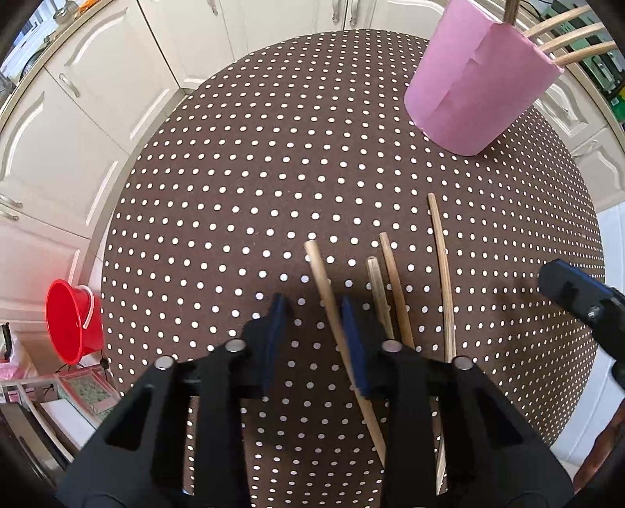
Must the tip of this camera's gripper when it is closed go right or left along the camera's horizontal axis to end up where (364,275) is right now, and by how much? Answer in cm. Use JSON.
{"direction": "right", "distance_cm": 2.7}

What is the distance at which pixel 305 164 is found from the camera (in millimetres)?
138

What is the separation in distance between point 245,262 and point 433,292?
0.106m

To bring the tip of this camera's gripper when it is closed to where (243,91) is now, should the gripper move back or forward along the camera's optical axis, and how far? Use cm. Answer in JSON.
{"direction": "forward", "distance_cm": 2.0}

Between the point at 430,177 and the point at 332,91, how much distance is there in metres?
0.093

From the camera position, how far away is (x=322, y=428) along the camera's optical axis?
10.5cm

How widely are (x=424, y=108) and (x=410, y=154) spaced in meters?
0.036

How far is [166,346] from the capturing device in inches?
4.43

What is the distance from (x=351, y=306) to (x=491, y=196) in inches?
5.29

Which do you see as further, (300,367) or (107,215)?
(107,215)

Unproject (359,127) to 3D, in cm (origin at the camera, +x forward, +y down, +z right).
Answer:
(14.5, -7.6, 3.0)

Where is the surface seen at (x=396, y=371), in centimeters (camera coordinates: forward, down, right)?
(6.1, 3.9, 2.4)

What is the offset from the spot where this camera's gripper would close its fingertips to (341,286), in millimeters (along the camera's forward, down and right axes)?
(-7, -12, 15)

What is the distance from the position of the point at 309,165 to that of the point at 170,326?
0.126m

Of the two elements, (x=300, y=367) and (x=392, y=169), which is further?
(x=392, y=169)

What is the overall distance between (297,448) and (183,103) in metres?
0.253

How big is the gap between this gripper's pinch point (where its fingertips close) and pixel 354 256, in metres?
0.035

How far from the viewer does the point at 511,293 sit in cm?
12.3

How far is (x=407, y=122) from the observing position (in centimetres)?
14.8

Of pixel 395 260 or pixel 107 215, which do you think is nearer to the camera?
pixel 395 260

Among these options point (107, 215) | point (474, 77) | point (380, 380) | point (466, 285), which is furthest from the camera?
point (107, 215)

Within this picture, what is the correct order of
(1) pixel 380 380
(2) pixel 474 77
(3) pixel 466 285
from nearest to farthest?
1. (1) pixel 380 380
2. (2) pixel 474 77
3. (3) pixel 466 285

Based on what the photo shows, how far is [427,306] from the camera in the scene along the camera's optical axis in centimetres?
12.1

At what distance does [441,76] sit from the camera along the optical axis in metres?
0.102

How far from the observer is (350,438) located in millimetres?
103

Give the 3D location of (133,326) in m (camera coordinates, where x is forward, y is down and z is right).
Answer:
(0.114, 0.054, -0.115)

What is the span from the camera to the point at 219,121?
14.4cm
